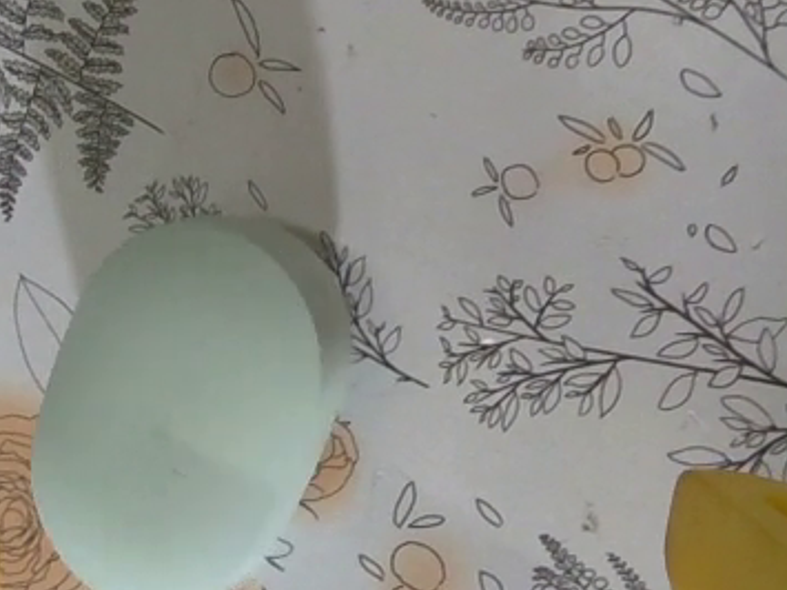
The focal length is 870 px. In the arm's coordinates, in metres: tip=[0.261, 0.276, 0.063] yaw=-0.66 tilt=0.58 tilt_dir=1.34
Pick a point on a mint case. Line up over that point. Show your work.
Mint case: at (187, 415)
Where the gripper would land: (408, 434)
Error right in the image ≈ -0.024 m
Error up in the image ≈ 0.008 m
Image right, in the arm's axes = (cos(yaw), sin(yaw)) = (cos(-0.66), sin(-0.66)) = (0.790, -0.613)
Image up, in the arm's axes = (-sin(yaw), cos(yaw)) = (0.613, 0.790)
Move = error right × image right + error up × image up = -0.024 × (0.790, -0.613) + 0.008 × (0.613, 0.790) = (-0.014, 0.021) m
Goal = tip + move = (0.261, 0.276) + (-0.014, 0.021) = (0.247, 0.297) m
Length of the move = √((-0.014)² + 0.021²) = 0.025 m
Lined up to begin with (within 0.02 m)? 0.025 ≥ 0.02, so no
